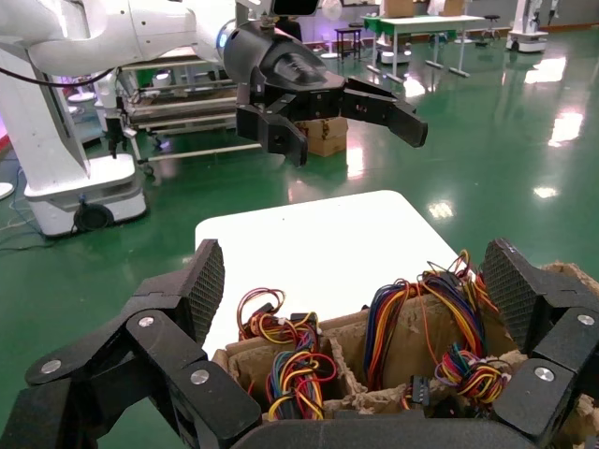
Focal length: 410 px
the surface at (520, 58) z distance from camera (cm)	545.0
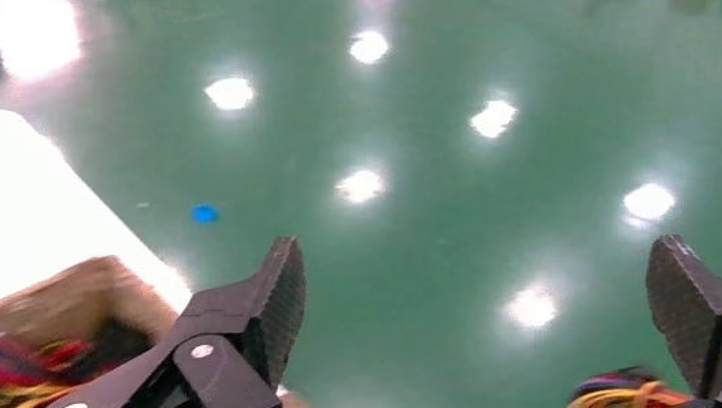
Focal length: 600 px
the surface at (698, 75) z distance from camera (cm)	283.5
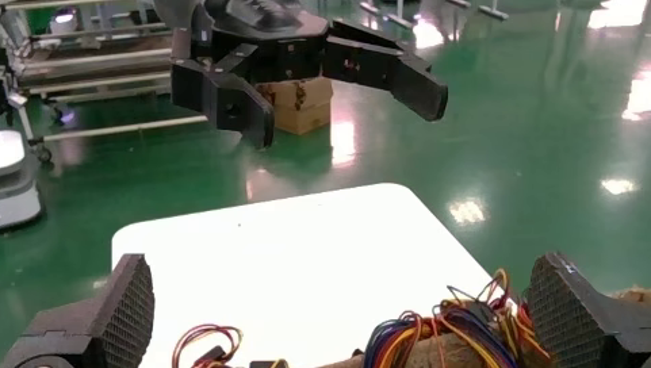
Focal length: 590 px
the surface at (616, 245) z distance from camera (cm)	214.9
